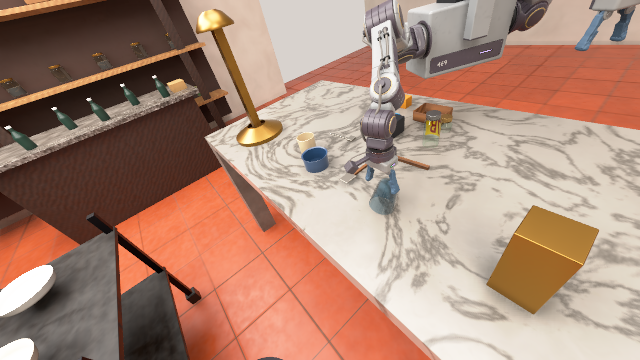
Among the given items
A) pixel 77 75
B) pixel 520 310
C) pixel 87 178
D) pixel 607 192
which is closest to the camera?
pixel 520 310

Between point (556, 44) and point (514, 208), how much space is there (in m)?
4.708

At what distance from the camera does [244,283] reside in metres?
1.540

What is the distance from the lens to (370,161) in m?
0.572

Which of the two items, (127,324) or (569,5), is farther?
(569,5)

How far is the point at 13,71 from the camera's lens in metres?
2.188

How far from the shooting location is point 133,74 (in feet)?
8.932

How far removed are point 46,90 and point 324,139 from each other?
308.7 cm

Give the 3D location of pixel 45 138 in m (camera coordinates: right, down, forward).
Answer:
(-2.436, -0.368, 2.028)

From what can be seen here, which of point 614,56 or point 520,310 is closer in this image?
point 520,310

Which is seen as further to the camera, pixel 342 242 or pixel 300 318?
pixel 300 318

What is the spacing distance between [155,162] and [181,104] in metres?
0.649

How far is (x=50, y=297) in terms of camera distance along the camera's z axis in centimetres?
83.9

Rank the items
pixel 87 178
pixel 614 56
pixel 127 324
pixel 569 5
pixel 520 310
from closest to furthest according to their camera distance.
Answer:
pixel 520 310 < pixel 127 324 < pixel 87 178 < pixel 614 56 < pixel 569 5

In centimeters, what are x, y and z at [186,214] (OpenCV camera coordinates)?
(-130.3, 33.7, 223.1)

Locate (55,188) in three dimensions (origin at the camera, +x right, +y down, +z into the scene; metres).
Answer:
(-2.250, 0.072, 1.944)

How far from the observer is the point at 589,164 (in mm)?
653

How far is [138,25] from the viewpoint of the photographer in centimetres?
258.9

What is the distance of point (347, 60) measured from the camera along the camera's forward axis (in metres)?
5.290

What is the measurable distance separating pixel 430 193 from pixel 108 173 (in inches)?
106.93

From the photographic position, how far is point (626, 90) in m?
2.263

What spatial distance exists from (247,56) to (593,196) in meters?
4.198

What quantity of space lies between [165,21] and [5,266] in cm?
290.8
